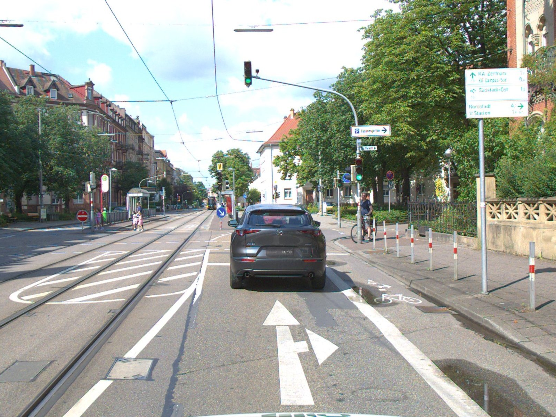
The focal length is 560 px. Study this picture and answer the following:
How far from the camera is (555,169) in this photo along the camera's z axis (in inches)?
514

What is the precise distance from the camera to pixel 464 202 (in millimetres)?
17661

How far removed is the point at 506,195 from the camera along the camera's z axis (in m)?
14.9

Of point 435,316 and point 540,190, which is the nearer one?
point 435,316

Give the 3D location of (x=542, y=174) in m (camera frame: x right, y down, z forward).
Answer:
(6.10, -0.73, 12.96)

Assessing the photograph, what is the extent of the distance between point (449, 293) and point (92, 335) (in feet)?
19.1

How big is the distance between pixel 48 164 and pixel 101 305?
52921mm

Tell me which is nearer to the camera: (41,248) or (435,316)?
(435,316)

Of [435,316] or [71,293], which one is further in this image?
[71,293]

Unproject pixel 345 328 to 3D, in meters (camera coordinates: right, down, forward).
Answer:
(0.87, 1.45, 7.15)

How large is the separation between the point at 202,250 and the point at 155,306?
9770mm

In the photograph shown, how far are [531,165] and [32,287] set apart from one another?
1145 cm

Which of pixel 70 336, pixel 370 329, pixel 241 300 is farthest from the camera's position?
pixel 241 300

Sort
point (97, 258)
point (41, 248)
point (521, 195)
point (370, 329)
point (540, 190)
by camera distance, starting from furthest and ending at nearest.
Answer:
1. point (41, 248)
2. point (97, 258)
3. point (521, 195)
4. point (540, 190)
5. point (370, 329)

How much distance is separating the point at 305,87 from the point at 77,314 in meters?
14.8

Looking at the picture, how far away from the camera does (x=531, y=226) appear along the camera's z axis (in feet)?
44.8

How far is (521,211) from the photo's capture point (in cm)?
1409

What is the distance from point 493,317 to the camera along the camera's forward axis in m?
7.50

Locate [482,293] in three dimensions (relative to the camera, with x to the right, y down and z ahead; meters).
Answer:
(3.29, 1.31, 9.07)

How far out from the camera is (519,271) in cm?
1113

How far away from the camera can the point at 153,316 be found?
7.63 metres

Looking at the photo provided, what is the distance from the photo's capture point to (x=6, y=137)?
46200mm

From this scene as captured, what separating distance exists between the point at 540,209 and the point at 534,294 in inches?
207
